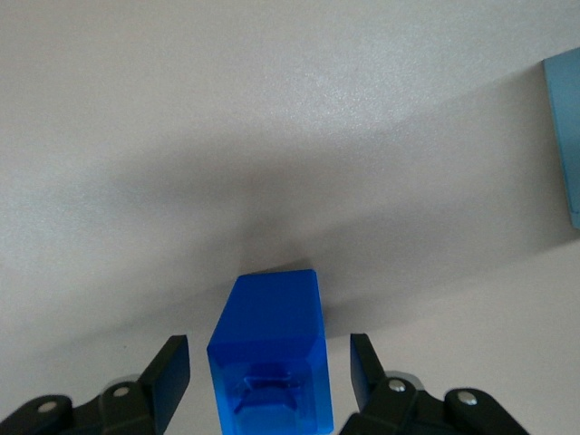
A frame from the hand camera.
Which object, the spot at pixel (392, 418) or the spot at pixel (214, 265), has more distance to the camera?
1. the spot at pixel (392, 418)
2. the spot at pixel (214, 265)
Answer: 2. the spot at pixel (214, 265)
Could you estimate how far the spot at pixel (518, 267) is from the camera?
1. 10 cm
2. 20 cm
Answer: 2. 20 cm
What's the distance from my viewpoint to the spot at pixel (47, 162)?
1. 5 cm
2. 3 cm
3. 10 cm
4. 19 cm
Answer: 4. 19 cm
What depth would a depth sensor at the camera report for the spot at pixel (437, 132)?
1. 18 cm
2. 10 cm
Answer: 1. 18 cm
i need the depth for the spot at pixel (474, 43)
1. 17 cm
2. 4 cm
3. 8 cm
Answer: 1. 17 cm
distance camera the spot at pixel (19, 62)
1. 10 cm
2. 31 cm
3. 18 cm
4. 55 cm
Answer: 3. 18 cm
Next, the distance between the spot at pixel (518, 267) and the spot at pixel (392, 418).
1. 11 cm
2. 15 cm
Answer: 2. 15 cm
